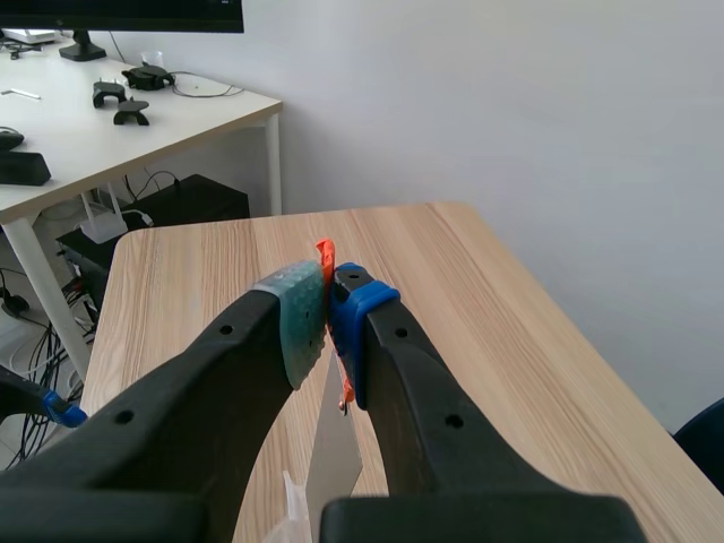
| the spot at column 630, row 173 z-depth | 0.778 m. |
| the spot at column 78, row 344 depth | 0.922 m. |
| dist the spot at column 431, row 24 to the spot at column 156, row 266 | 0.655 m. |
